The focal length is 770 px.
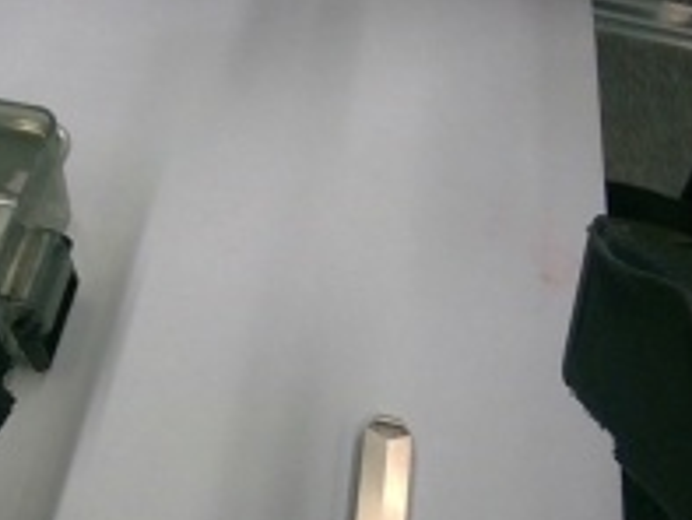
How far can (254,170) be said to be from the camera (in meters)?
0.233

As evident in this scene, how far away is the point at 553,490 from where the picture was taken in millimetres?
195

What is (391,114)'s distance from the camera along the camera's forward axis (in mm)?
254

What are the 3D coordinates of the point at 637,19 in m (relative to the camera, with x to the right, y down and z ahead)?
(0.387, -0.324, 1.112)

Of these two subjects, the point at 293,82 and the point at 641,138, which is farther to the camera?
the point at 641,138

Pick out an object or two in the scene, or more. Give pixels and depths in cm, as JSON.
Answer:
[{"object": "white table", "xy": [279, 131], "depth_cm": 24.2}, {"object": "stick", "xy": [381, 497], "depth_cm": 18.4}]

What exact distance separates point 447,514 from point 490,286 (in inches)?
2.67

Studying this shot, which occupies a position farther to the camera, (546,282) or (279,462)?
(546,282)

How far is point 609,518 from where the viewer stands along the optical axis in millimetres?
193

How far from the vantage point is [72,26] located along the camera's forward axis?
252mm

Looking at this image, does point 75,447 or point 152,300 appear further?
point 152,300

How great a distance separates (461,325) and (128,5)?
0.159 metres

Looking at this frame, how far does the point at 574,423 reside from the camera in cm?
20.6

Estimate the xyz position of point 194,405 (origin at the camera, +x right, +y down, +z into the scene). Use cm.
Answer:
(-3.9, 3.7, 18.9)

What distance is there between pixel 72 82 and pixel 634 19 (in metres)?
1.027

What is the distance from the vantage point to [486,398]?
0.205 metres

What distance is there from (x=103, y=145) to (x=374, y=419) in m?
0.116

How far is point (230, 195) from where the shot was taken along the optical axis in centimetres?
22.6
